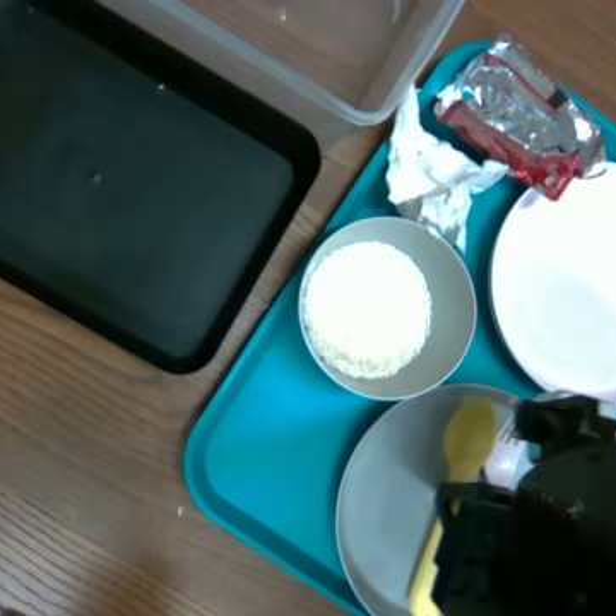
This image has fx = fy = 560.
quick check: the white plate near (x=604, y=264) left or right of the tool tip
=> Right
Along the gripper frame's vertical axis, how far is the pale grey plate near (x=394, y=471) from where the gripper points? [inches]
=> Down by 8.2 in
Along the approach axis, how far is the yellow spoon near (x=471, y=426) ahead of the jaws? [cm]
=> About 25.2 cm
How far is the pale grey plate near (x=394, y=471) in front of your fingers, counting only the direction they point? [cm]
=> About 23.8 cm
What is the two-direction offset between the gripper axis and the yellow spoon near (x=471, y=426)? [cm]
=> Right by 16.2 cm and down by 18.0 cm
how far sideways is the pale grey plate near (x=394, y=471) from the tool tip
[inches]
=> Right by 4.2 in
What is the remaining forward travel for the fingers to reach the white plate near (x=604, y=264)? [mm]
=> About 331 mm
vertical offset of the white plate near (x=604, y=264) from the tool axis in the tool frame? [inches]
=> Down by 3.4 in
